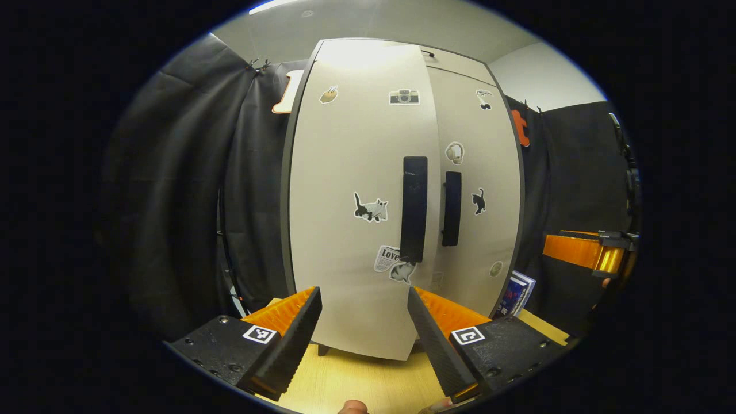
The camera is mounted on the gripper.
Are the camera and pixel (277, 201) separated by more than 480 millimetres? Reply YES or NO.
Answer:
YES
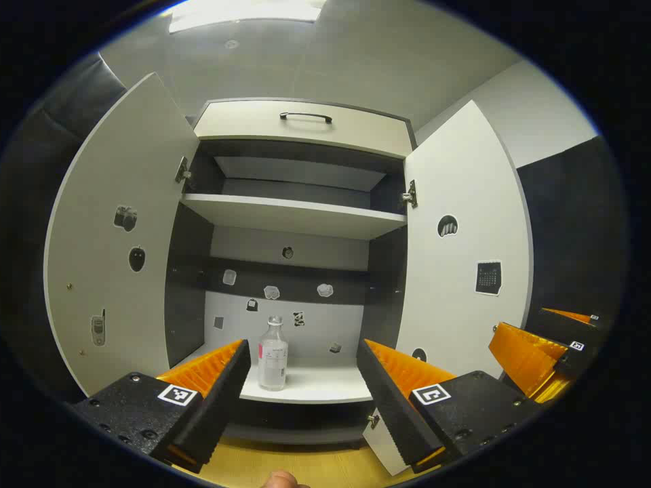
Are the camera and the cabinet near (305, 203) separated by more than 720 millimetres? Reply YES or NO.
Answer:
NO
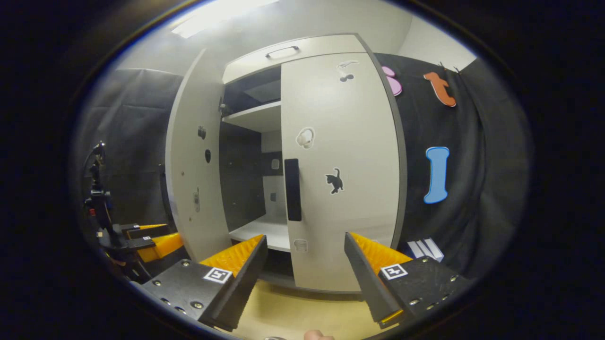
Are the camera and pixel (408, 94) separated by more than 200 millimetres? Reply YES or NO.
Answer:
YES
